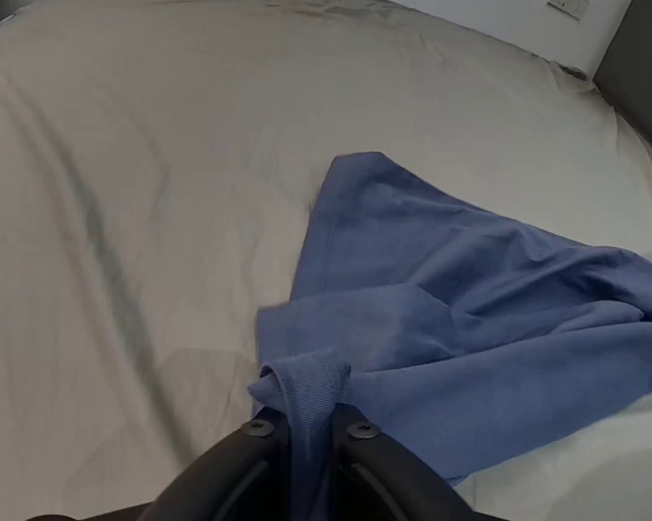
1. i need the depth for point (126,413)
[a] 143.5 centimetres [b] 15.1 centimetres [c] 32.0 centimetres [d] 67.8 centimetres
b
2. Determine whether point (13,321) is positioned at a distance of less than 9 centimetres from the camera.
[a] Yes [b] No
b
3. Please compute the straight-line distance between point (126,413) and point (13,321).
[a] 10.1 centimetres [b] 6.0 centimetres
a
